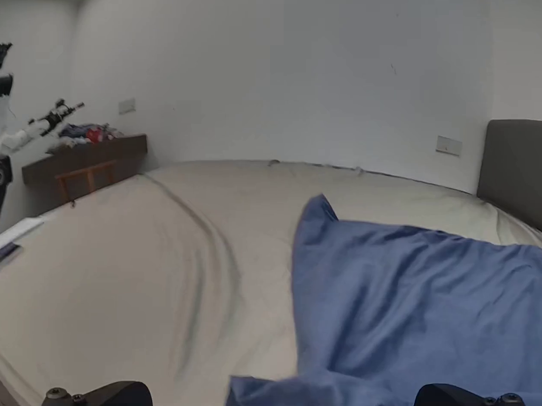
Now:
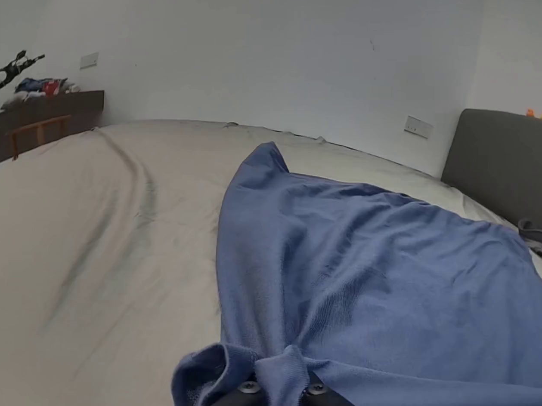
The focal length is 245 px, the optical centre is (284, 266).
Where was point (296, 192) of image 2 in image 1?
[348, 244]
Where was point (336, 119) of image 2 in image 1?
[370, 148]
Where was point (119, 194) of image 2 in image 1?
[202, 255]
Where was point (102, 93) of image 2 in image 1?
[144, 137]
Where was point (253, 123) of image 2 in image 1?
[293, 159]
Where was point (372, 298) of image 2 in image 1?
[412, 339]
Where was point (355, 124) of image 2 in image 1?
[389, 151]
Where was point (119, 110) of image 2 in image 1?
[161, 152]
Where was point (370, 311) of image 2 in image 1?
[410, 349]
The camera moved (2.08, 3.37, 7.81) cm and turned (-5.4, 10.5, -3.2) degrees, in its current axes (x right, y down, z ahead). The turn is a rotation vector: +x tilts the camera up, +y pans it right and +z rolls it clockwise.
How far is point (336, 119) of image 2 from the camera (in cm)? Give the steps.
Match in image 1: (370, 148)
Lens distortion: too large to triangulate
Depth by eye ≈ 118.6 cm
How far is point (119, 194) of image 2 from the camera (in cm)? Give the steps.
Match in image 1: (202, 255)
Lens distortion: too large to triangulate
Depth by eye ≈ 26.6 cm
